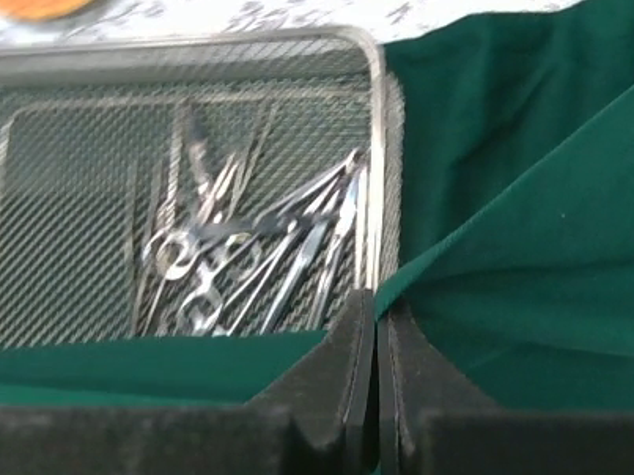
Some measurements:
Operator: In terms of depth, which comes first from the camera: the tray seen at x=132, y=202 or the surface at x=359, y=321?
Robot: That's the surface at x=359, y=321.
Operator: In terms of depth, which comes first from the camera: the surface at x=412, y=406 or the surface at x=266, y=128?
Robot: That's the surface at x=412, y=406.
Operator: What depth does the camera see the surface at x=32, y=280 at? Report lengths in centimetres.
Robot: The surface at x=32, y=280 sits about 48.6 cm away.
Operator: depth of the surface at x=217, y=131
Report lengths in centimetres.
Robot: About 43.6 cm.
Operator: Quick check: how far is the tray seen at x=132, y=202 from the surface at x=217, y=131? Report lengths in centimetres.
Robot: The distance is about 8.2 cm.
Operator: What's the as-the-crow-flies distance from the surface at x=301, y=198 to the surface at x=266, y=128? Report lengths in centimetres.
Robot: roughly 5.7 cm
